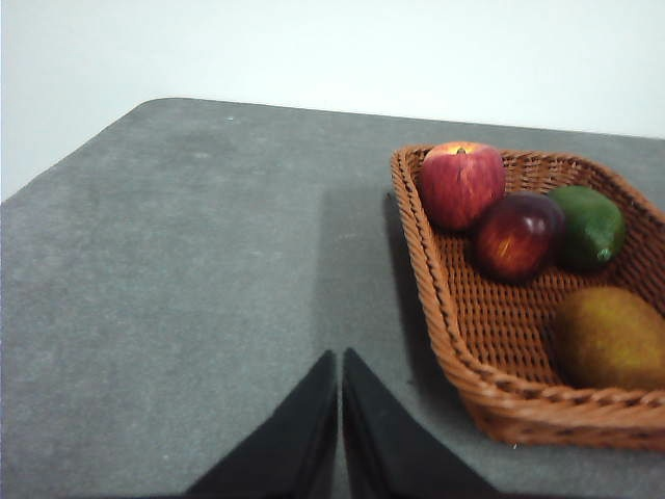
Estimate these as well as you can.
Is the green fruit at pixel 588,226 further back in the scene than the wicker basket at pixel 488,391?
yes
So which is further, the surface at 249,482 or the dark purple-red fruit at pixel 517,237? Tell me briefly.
That would be the dark purple-red fruit at pixel 517,237.
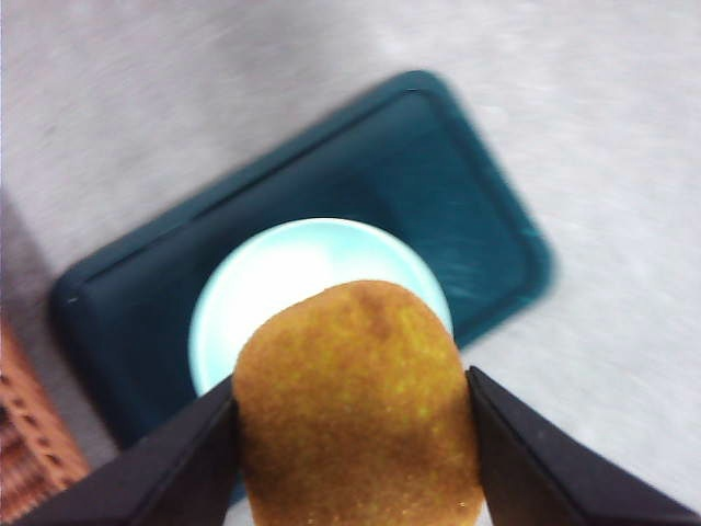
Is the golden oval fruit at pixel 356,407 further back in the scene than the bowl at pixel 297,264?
no
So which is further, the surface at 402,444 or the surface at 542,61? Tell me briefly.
That would be the surface at 542,61.
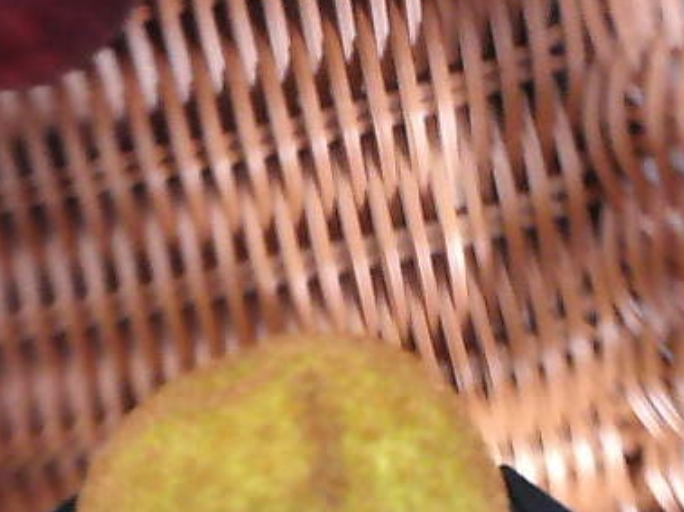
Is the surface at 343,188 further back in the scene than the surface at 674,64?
yes
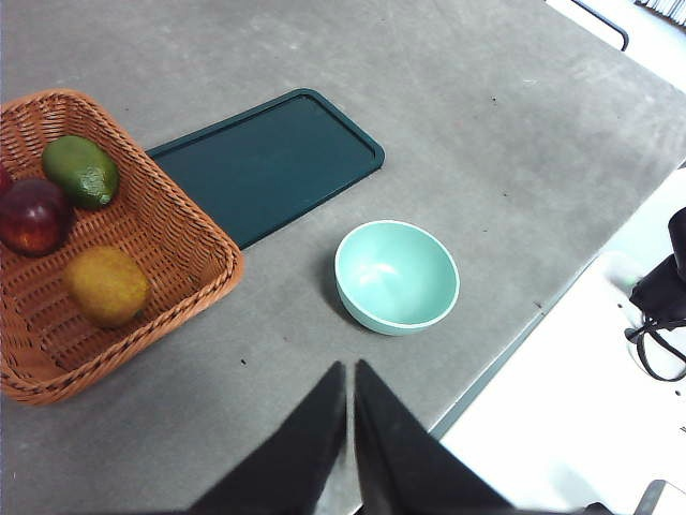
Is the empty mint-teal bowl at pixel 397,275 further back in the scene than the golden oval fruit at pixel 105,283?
yes
